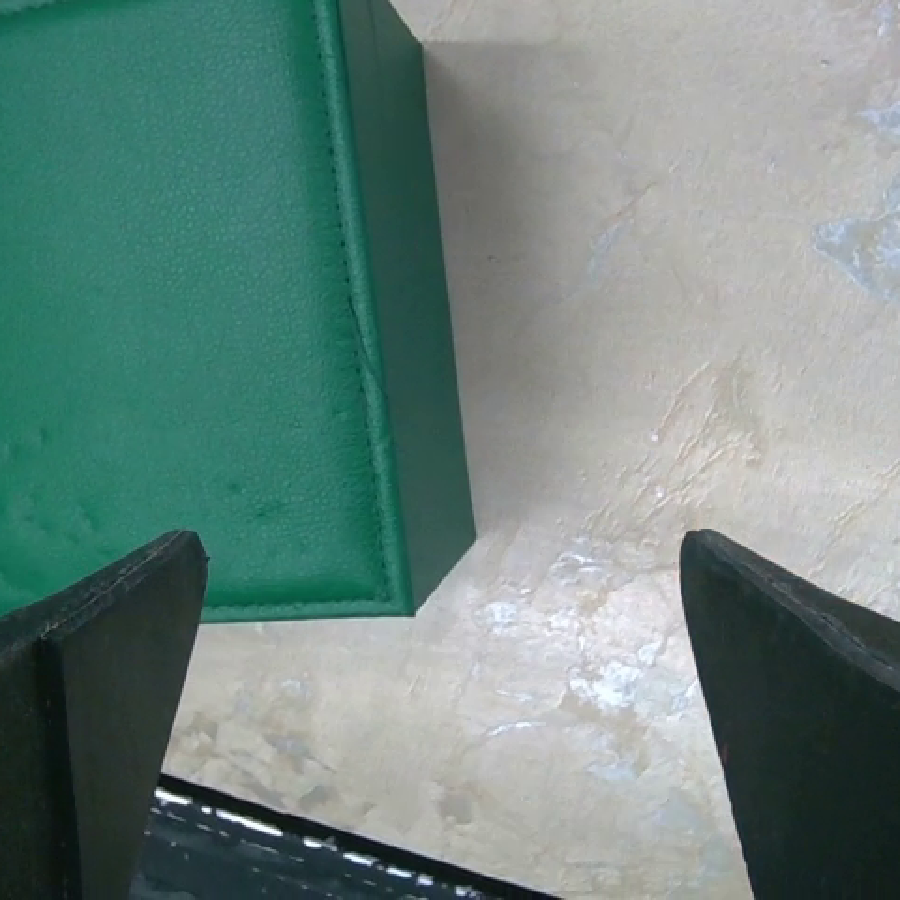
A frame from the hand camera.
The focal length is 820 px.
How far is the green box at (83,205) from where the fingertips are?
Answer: 13.6 cm
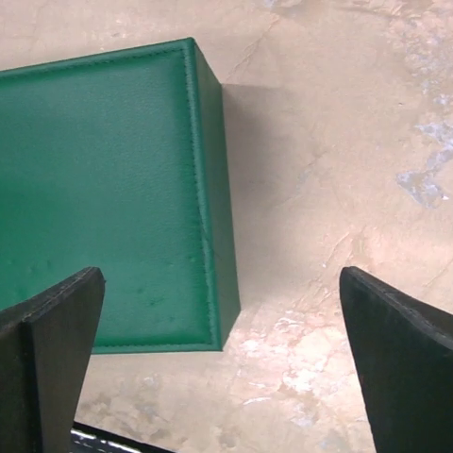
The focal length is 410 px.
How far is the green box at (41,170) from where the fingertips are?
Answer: 14.2 cm
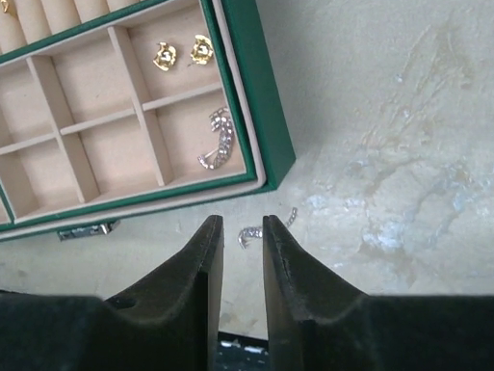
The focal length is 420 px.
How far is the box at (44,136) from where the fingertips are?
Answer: 13.1 cm
